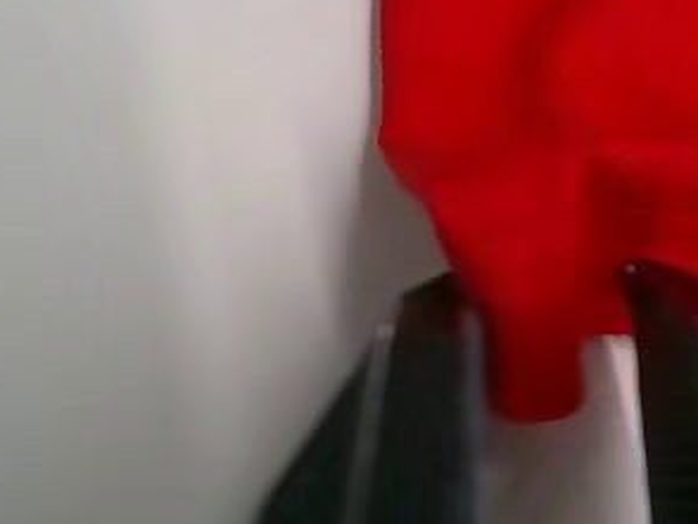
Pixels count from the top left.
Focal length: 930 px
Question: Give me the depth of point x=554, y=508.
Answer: Depth: 9.3 centimeters.

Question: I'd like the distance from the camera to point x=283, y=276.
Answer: Depth: 10.3 centimeters.

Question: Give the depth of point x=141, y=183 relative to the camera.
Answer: 10.5 centimeters, roughly.

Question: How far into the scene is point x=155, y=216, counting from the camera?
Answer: 10.4 centimeters, roughly.

